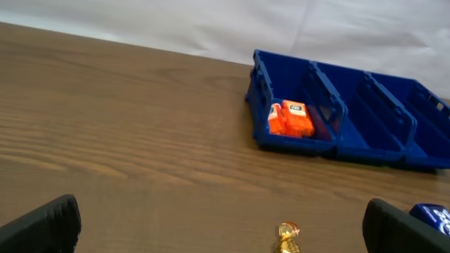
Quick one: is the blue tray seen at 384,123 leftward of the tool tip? No
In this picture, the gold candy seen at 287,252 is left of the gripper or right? The answer is right.
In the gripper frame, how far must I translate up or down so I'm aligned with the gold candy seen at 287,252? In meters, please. Move the gripper 0.161 meters down.
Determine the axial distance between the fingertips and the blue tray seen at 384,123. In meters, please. It's 0.318 meters.
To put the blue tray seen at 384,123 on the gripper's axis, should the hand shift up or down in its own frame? Shift down.
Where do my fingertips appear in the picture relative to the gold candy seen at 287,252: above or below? In the picture, the fingertips are above the gold candy seen at 287,252.
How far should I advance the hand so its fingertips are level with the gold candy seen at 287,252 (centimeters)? Around 11.2 centimeters to go.
